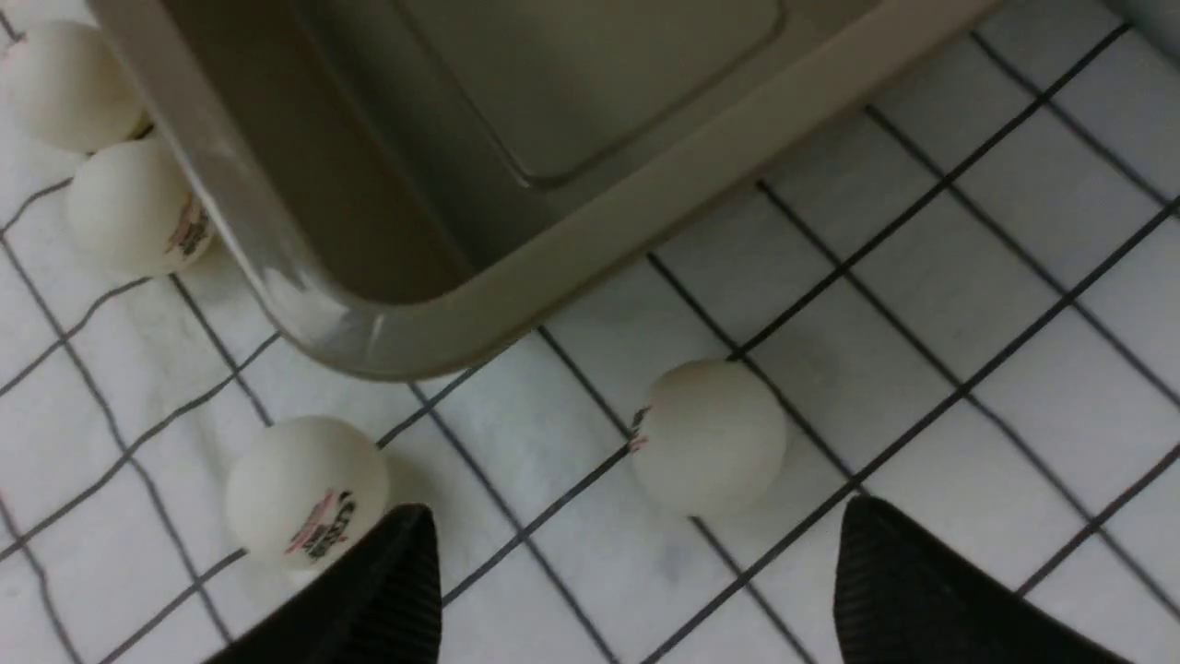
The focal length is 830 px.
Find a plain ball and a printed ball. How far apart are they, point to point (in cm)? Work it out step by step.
Plain ball: at (711, 422), depth ≈ 20.1 cm
Printed ball: at (141, 227), depth ≈ 24.0 cm
Difference across the image ≈ 16.6 cm
Depth difference = 24.0 - 20.1 = 3.9 cm
Straight-line distance = √(difference across the image² + depth difference²) = √(16.6² + 3.9²) = 17.1 cm
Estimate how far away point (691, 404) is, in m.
0.205
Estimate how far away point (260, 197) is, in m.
0.169
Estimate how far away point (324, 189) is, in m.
0.196
